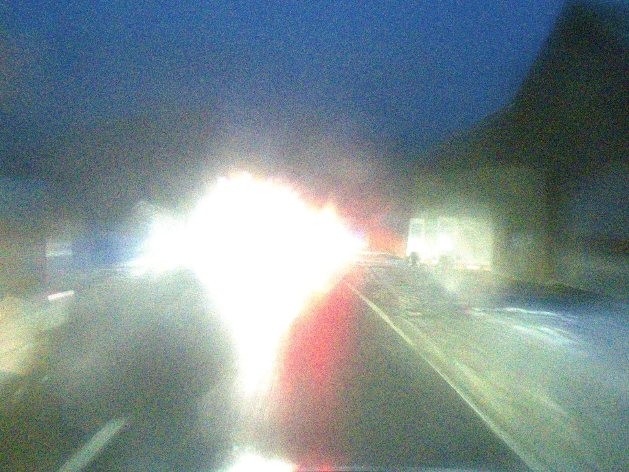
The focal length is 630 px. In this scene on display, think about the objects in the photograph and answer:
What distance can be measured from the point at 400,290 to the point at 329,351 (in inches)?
361

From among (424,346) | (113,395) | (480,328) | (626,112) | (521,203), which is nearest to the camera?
(113,395)

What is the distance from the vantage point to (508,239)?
25965 millimetres

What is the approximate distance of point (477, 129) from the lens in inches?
1095

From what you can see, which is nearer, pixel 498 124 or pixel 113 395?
pixel 113 395

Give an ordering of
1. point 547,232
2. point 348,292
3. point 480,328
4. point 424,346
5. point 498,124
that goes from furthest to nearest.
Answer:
point 498,124 > point 547,232 > point 348,292 > point 480,328 > point 424,346

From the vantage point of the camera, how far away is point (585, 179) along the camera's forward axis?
21106 millimetres

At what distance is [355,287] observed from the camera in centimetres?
1780

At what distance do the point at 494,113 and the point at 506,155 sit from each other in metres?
1.81

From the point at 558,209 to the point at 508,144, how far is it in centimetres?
445

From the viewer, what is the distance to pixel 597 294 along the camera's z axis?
2001cm

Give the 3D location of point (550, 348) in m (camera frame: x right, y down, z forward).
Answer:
(2.99, 1.36, 7.95)

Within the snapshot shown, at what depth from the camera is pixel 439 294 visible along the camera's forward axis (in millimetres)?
15764

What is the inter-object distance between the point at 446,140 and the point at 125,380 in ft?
87.9

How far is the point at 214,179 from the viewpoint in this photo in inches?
2065

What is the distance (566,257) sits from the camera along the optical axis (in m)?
22.2

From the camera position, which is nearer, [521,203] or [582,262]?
[582,262]

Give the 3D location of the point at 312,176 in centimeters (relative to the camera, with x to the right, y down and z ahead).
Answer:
(-14, -477, 5299)

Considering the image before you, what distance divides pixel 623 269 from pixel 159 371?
639 inches

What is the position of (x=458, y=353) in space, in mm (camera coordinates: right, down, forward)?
(1768, 1367, 7726)

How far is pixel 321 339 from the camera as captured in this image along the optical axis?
9.09m

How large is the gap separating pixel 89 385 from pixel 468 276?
21.0 m

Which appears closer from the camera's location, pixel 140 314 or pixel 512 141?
pixel 140 314
